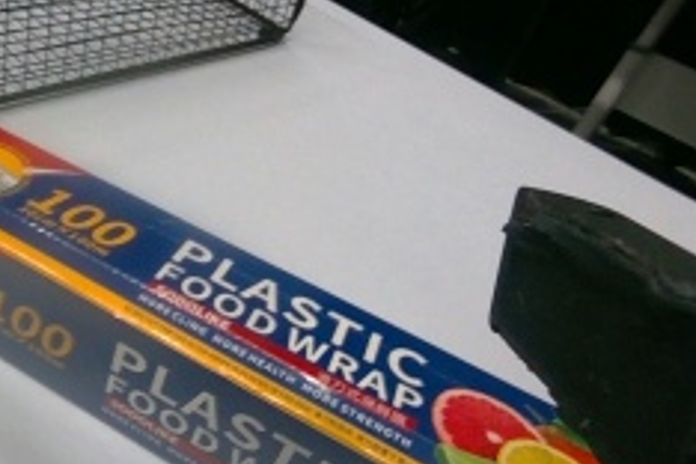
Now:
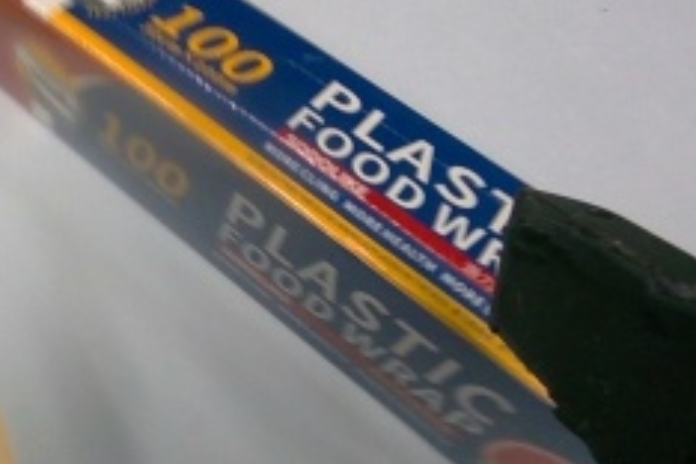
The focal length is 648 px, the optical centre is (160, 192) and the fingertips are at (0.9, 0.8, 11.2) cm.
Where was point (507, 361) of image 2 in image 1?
[367, 450]
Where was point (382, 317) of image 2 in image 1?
[261, 435]
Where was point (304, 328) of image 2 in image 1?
out of view
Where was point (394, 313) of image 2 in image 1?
[270, 428]
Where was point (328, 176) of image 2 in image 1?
[196, 316]
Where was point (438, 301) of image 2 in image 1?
[303, 408]
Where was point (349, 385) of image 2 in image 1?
out of view
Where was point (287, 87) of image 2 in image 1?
[149, 247]
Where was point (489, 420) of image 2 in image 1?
out of view
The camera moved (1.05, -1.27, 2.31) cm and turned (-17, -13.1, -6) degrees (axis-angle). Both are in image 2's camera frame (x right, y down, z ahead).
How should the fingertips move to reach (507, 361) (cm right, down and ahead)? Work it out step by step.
In image 1: (367, 450)
Lens distortion: small
With the camera's turn undone = (367, 450) rotated by (17, 13.1, 6) degrees = (503, 287)
Parallax in y = 287 - 361 = -74 px
Pixels from centre = 287 - 192 = 95 px
Depth = (focal length * move down - pixels from centre * move ahead) / parallax = (648 * (-1.27) - 95 * 2.31) / (-74) = (-822.96 - 219.45) / (-74) = -1042.41 / (-74) = 14.1 cm
Right of the camera = (x - centre x) * depth / focal length = (507 - 160) * 14.1 / 648 = 7.6 cm
Down from the camera = (y - centre y) * depth / focal length = (361 - 192) * 14.1 / 648 = 3.7 cm
From the fingertips = (right, down, depth) - fingertips = (7.6, 3.7, 14.1) - (0.9, 0.8, 11.2) = (6.7, 2.9, 2.9) cm
Would the fingertips close on that exact spot? no
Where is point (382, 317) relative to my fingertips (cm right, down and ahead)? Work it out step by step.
In image 1: (261, 435)
Lens distortion: small
With the camera's turn undone = (261, 435) rotated by (17, 13.1, 6) degrees = (393, 256)
Parallax in y = 256 - 317 = -61 px
Pixels from centre = 256 - 192 = 64 px
Depth = (focal length * move down - pixels from centre * move ahead) / parallax = (648 * (-1.27) - 64 * 2.31) / (-61) = (-822.96 - 147.84) / (-61) = -970.8 / (-61) = 15.9 cm
Right of the camera = (x - centre x) * depth / focal length = (382 - 160) * 15.9 / 648 = 5.4 cm
Down from the camera = (y - centre y) * depth / focal length = (317 - 192) * 15.9 / 648 = 3.1 cm
From the fingertips = (right, down, depth) - fingertips = (5.4, 3.1, 15.9) - (0.9, 0.8, 11.2) = (4.5, 2.3, 4.7) cm
Would the fingertips close on that exact spot? no
